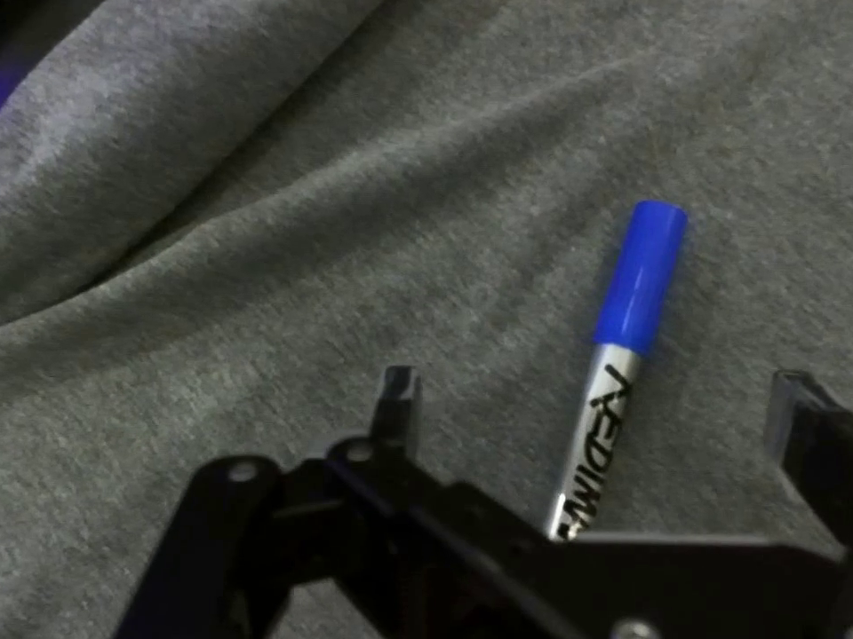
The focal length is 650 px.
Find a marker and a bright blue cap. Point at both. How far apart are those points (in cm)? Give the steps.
Marker: at (626, 320), depth: about 18.7 cm
Bright blue cap: at (642, 276), depth: about 18.8 cm
Gap across the image: about 1.4 cm
Depth gap = 18.8 - 18.7 = 0.1 cm
Total distance = sqrt(gap across the image^2 + depth gap^2) = sqrt(1.4^2 + 0.1^2) = 1.4 cm
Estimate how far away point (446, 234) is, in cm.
20.5
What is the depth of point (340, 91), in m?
0.21
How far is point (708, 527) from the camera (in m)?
0.19
